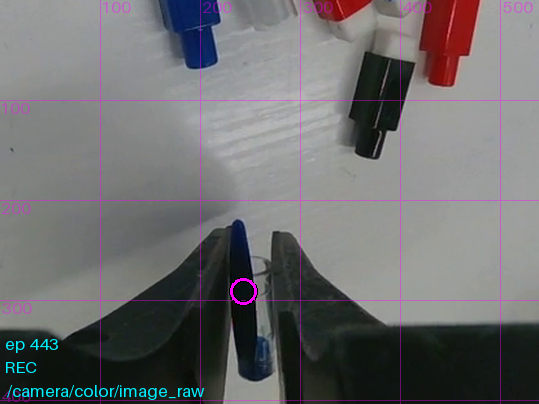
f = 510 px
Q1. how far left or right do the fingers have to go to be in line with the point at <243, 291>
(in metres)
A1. 0.002 m left

